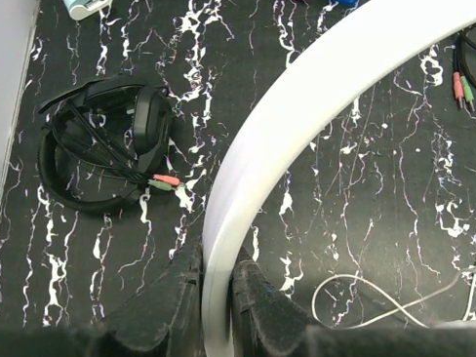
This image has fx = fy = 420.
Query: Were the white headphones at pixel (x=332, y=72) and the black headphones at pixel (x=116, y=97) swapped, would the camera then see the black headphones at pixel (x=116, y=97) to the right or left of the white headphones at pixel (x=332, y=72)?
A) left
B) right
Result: B)
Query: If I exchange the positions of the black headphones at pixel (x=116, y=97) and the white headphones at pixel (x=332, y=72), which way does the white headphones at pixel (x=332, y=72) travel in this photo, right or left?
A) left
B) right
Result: A)
